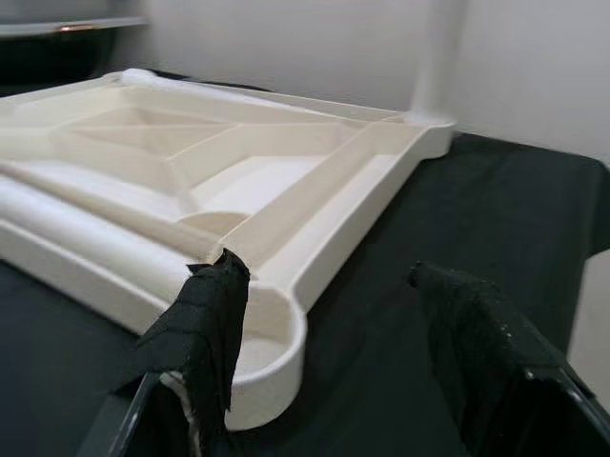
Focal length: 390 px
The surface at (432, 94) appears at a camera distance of 15.7 in.
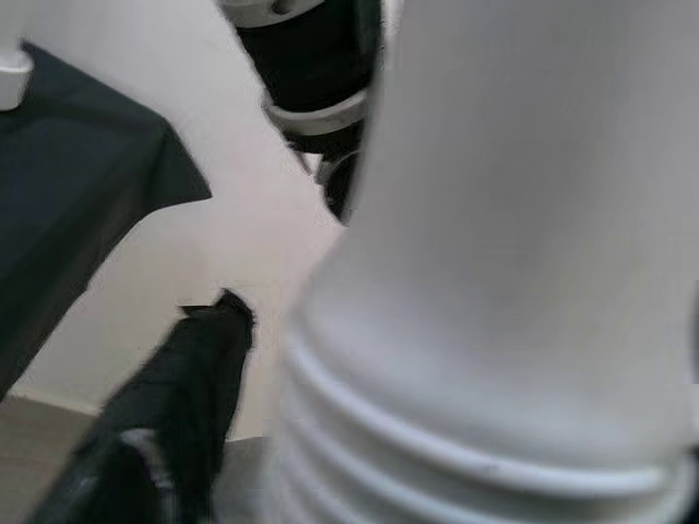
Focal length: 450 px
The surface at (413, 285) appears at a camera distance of 3.5 in.
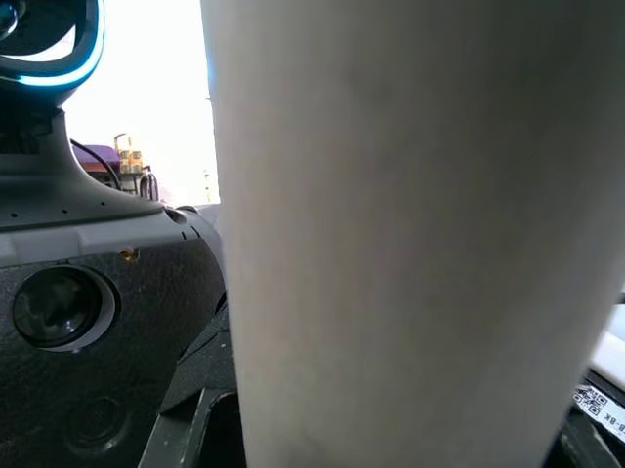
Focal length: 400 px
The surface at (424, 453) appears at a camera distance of 2.7 in.
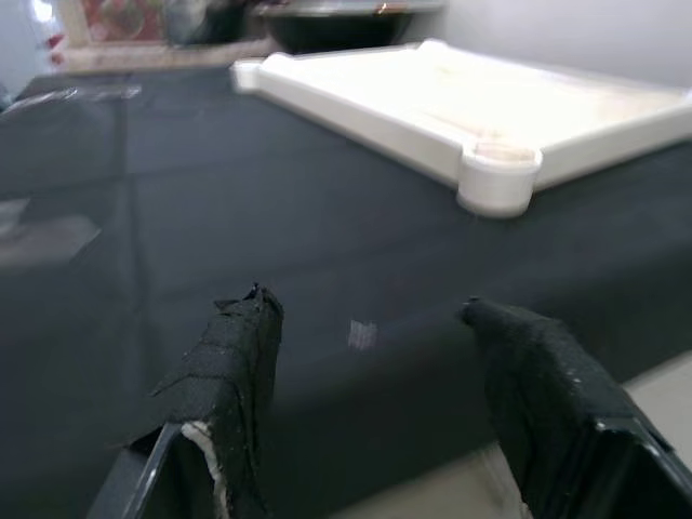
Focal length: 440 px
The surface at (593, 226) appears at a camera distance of 12.3 in.
